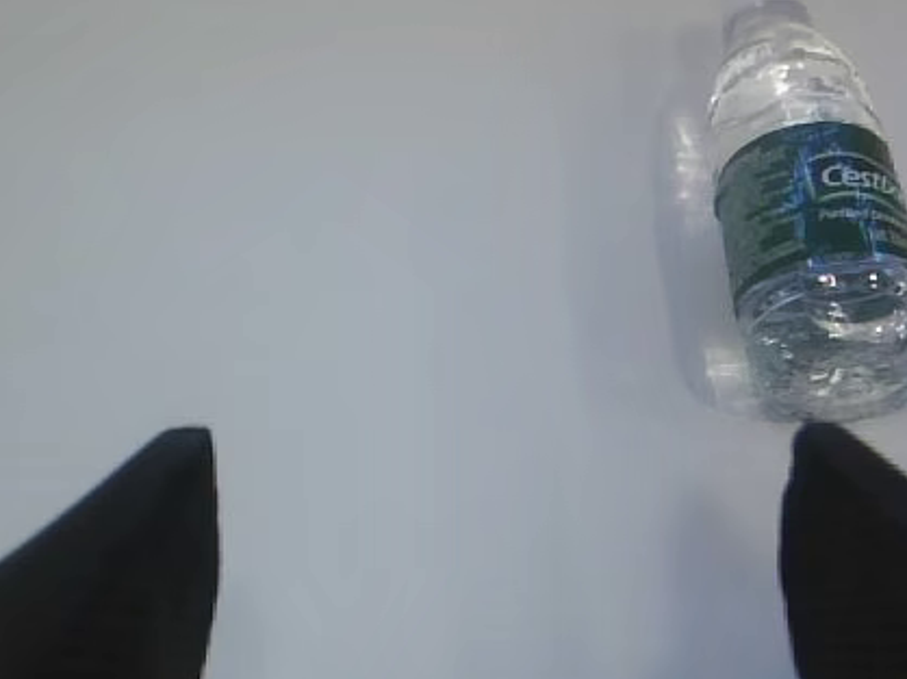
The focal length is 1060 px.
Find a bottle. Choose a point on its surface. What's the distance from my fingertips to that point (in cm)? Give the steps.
Where the fingertips would meet: pixel (502, 535), depth ≈ 12.0 cm
Bottle: pixel (836, 309), depth ≈ 32.3 cm
Forward = object depth − fingertip depth = 32.3 − 12.0 = 20.3 cm
Right of the fingertips ≈ 10.5 cm
Down from the fingertips ≈ -0.9 cm
Total distance = √(forward² + right² + down²) = √(20.3² + 10.5² + (-0.9)²) = 22.9 cm
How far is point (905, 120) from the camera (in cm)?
43.1
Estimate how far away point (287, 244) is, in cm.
41.4
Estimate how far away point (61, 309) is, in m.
0.404
